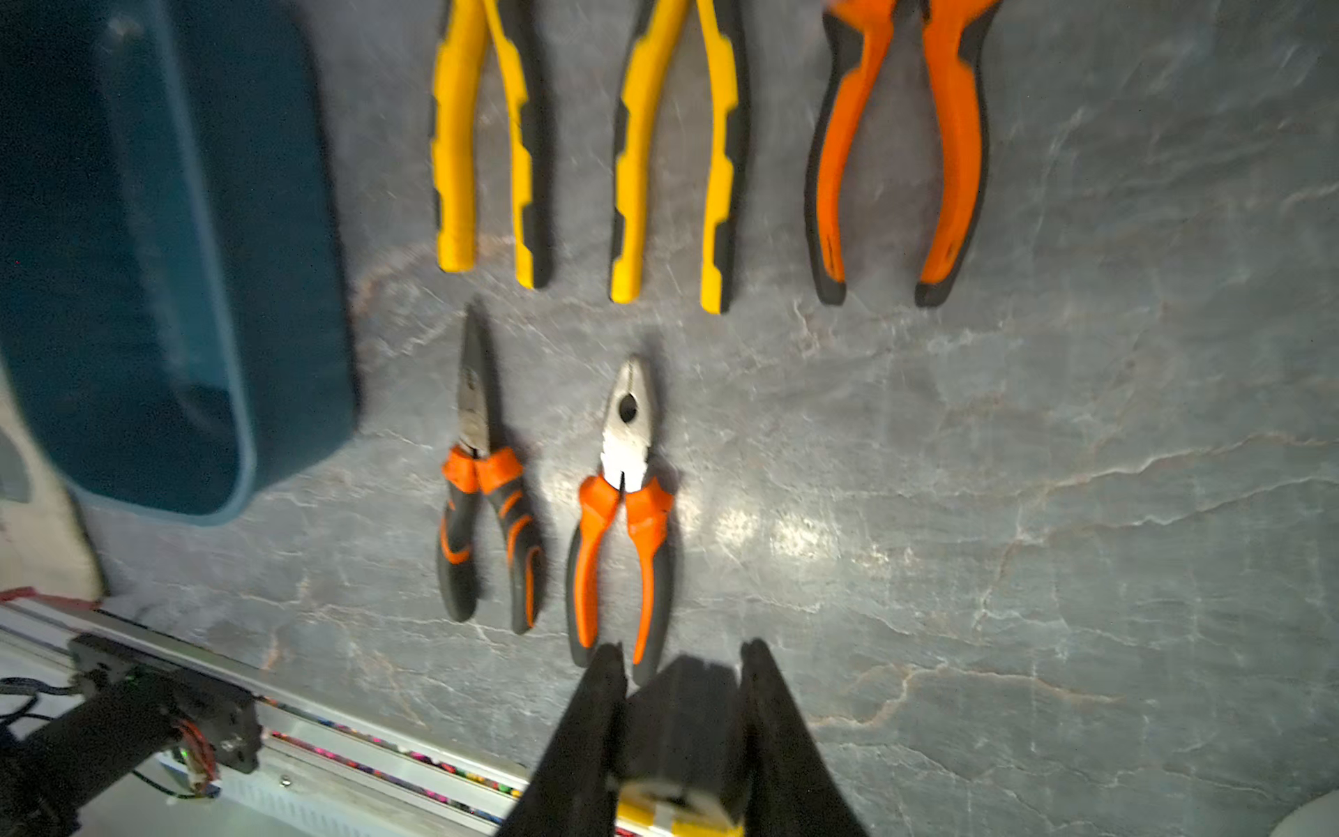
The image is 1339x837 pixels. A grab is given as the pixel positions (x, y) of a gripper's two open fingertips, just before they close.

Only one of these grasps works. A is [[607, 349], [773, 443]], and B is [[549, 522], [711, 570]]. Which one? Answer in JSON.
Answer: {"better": "B", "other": "off_balance"}

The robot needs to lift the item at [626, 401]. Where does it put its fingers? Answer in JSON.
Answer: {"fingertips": [[564, 505], [697, 540]]}

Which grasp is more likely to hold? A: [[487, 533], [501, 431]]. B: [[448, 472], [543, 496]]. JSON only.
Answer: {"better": "B", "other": "too_narrow"}

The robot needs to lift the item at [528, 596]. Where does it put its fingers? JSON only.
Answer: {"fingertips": [[430, 496], [563, 508]]}

